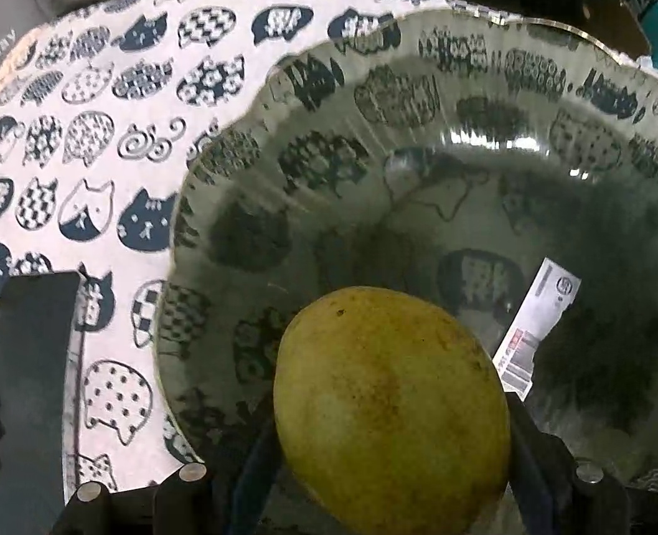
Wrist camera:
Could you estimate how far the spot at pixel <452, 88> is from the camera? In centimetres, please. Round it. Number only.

18

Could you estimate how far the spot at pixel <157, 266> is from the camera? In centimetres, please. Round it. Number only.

17

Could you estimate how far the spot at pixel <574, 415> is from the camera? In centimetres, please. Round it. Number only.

12

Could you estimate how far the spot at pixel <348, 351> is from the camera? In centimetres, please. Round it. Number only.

8

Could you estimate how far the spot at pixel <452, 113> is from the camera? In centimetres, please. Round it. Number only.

18

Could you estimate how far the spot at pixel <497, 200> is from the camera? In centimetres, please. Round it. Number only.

16

